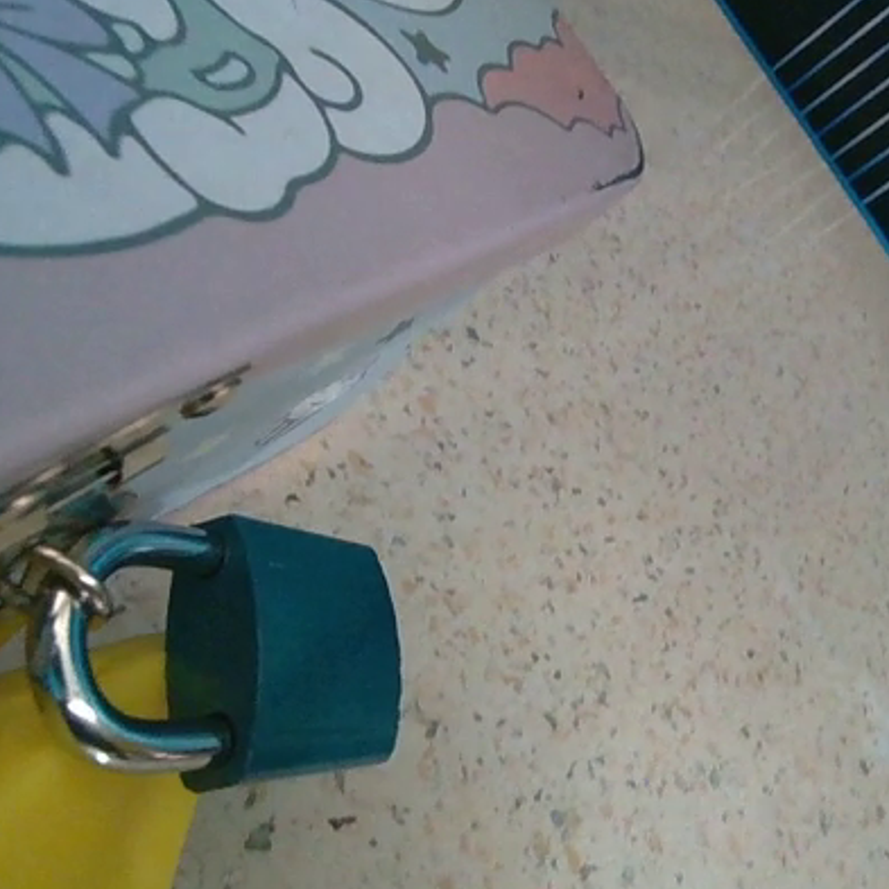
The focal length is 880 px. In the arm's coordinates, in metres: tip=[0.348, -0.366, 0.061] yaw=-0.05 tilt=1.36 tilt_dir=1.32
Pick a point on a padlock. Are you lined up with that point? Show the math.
Padlock: pixel (288, 652)
Where the gripper would land if it went straight down: (318, 805)
Error right in the picture ≈ -0.030 m
Error up in the picture ≈ -0.005 m, after correcting for the viewing angle (in raw pixels, the point is above the landing spot)
Picture right, in the arm's axes = (cos(yaw), sin(yaw)) = (cos(-0.05), sin(-0.05)) = (0.999, -0.050)
Picture up, in the arm's axes = (-sin(yaw), cos(yaw)) = (0.050, 0.999)
Move = error right × picture right + error up × picture up = -0.030 × (0.999, -0.050) + (-0.005) × (0.050, 0.999) = (-0.030, -0.003) m
Goal = tip + move = (0.348, -0.366) + (-0.030, -0.003) = (0.318, -0.369) m
Length of the move = √((-0.030)² + (-0.003)²) = 0.030 m
Lined up (within 0.02 m)? 0.030 ≥ 0.02, so no
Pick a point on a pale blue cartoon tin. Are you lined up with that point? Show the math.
Pale blue cartoon tin: pixel (175, 157)
Where the gripper would land if it went straight down: (318, 805)
Error right in the picture ≈ -0.059 m
Error up in the picture ≈ 0.008 m
Picture right, in the arm's axes = (cos(yaw), sin(yaw)) = (cos(-0.05), sin(-0.05)) = (0.999, -0.050)
Picture up, in the arm's axes = (-sin(yaw), cos(yaw)) = (0.050, 0.999)
Move = error right × picture right + error up × picture up = -0.059 × (0.999, -0.050) + 0.008 × (0.050, 0.999) = (-0.059, 0.011) m
Goal = tip + move = (0.348, -0.366) + (-0.059, 0.011) = (0.289, -0.355) m
Length of the move = √((-0.059)² + 0.011²) = 0.060 m
Lined up (within 0.02 m)? 0.060 ≥ 0.02, so no
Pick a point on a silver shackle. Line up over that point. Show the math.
Silver shackle: pixel (73, 668)
Where the gripper would land if it went straight down: (318, 805)
Error right in the picture ≈ -0.045 m
Error up in the picture ≈ -0.012 m, after correcting for the viewing angle (in raw pixels, the point is above the landing spot)
Picture right, in the arm's axes = (cos(yaw), sin(yaw)) = (cos(-0.05), sin(-0.05)) = (0.999, -0.050)
Picture up, in the arm's axes = (-sin(yaw), cos(yaw)) = (0.050, 0.999)
Move = error right × picture right + error up × picture up = -0.045 × (0.999, -0.050) + (-0.012) × (0.050, 0.999) = (-0.046, -0.010) m
Goal = tip + move = (0.348, -0.366) + (-0.046, -0.010) = (0.302, -0.376) m
Length of the move = √((-0.046)² + (-0.010)²) = 0.047 m
Lined up already (within 0.02 m)? 0.047 ≥ 0.02, so no
